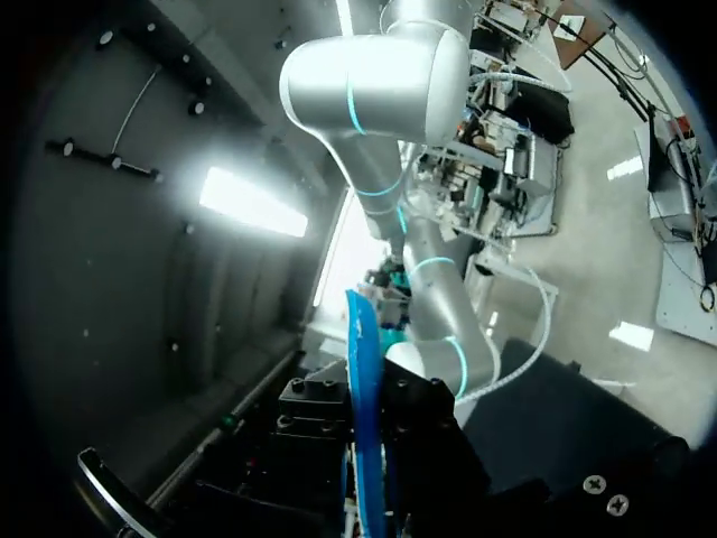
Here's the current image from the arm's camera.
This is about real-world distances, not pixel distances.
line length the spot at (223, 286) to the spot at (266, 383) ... 2.29 m
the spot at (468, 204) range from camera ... 2.83 m
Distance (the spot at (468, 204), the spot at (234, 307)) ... 3.82 m
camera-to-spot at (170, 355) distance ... 2.04 m
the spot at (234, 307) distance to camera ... 3.41 m
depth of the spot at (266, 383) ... 4.07 m
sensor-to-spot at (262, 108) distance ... 1.79 m
